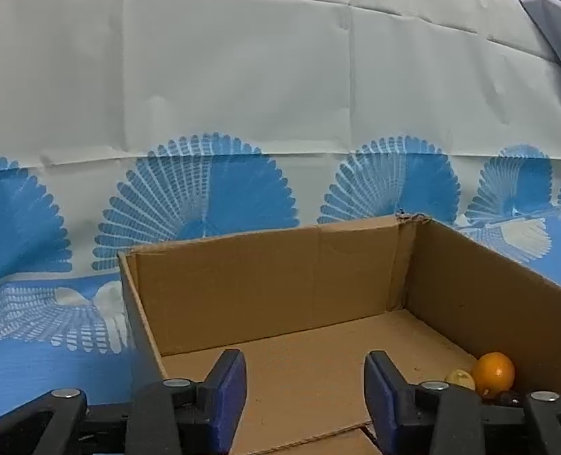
Does this frame include the small orange fruit? -> yes
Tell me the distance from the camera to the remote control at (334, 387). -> can't see any remote control
Locate an open cardboard box and estimate the distance from the camera (inches). -> (559, 308), 13.2 inches
